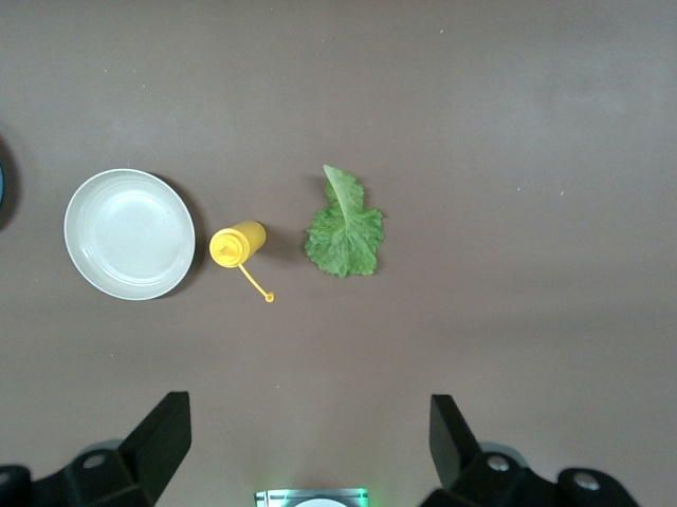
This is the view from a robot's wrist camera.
- Can you tell how far the spot at [171, 119] is from the camera? Roughly is fine.
- 599 mm
- Find a green lettuce leaf. Give the pixel, then the depth in millimetres.
- [344, 226], 601 mm
- Camera-to-yellow squeeze bottle range? Roughly is fine.
- 481 mm
- Estimate depth: the beige plate. Roughly is fine.
- 628 mm
- the depth at the spot at [133, 437]? Roughly is fine.
- 118 mm
